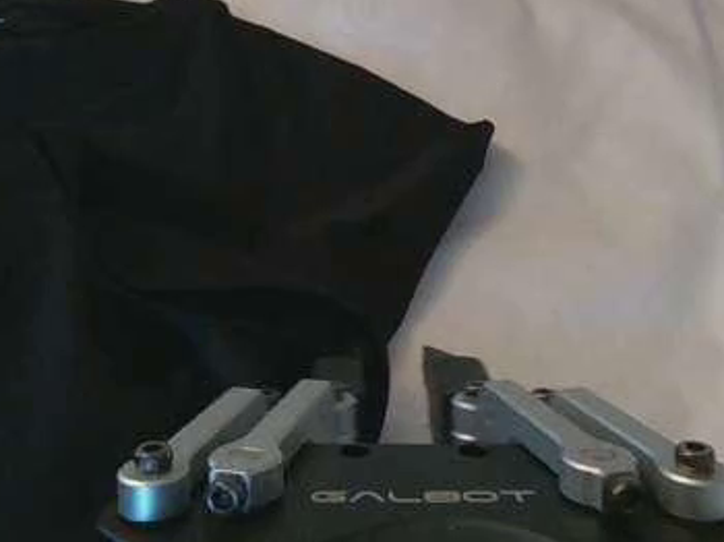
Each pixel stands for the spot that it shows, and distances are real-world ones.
how far away is the spot at pixel 139,143 from the spot at pixel 673,358
Reply in plain English.
The distance from the spot at pixel 673,358 to the spot at pixel 139,143 is 21.5 cm.
Tell me how far into the scene the spot at pixel 282,139 sits, measured from the camera. Reply in plain English.
In camera coordinates, the spot at pixel 282,139 has a depth of 33.0 cm.
What's the distance between the spot at pixel 7,518 and the spot at pixel 282,139? Reply in plain English.
The spot at pixel 282,139 lies at a distance from the spot at pixel 7,518 of about 17.7 cm.
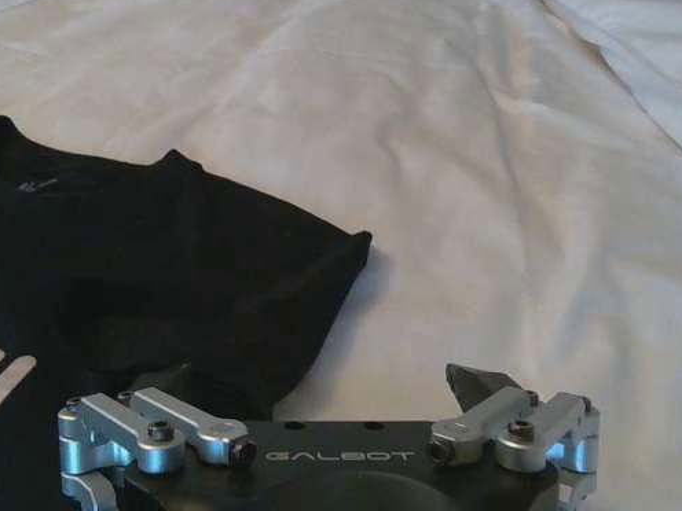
how far away is the spot at pixel 653,283 from the spot at pixel 223,308
Reply in plain English.
The distance from the spot at pixel 223,308 to the spot at pixel 653,283 is 25.5 cm.
Tell me how far into the scene the spot at pixel 114,289 sits, measured from the camera. Reply in plain English.
In camera coordinates, the spot at pixel 114,289 has a depth of 30.5 cm.
What's the distance between the spot at pixel 403,180 and the spot at pixel 224,157? Reply in plain English.
The spot at pixel 224,157 lies at a distance from the spot at pixel 403,180 of about 14.4 cm.
